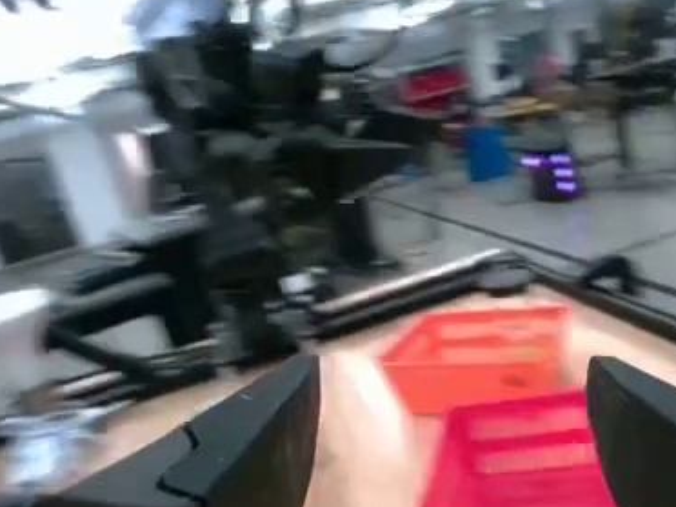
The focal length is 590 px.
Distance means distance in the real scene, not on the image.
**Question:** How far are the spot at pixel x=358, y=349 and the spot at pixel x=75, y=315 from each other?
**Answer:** 71.6 centimetres

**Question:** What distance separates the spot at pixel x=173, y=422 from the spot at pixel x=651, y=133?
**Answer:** 526.5 centimetres

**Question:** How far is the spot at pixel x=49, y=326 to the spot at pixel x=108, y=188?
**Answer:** 363.7 centimetres

